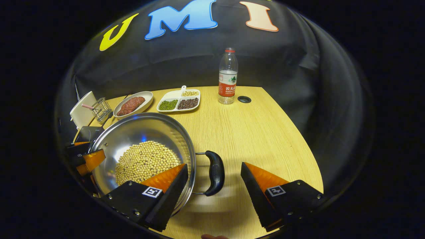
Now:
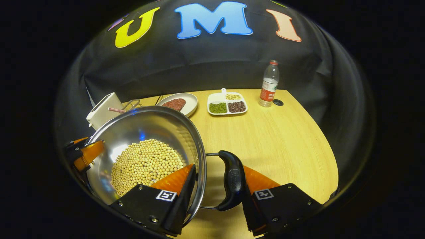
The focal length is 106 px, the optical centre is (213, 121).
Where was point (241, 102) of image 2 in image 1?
[196, 99]
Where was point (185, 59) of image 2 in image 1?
[149, 58]
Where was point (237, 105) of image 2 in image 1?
[189, 102]
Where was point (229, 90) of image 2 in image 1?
[190, 88]
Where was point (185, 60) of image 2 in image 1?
[150, 59]
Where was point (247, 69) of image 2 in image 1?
[210, 65]
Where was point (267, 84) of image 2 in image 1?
[222, 76]
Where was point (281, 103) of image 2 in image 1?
[249, 101]
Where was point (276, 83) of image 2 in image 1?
[233, 74]
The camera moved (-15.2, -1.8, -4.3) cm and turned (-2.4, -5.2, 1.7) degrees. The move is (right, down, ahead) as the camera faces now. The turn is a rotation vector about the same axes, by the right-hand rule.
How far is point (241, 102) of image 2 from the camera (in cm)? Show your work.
Match in image 1: (196, 99)
Lens distortion: too large to triangulate
Depth ≈ 43.4 cm
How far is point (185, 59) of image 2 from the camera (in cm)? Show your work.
Match in image 1: (149, 58)
Lens distortion: too large to triangulate
Depth ≈ 41.7 cm
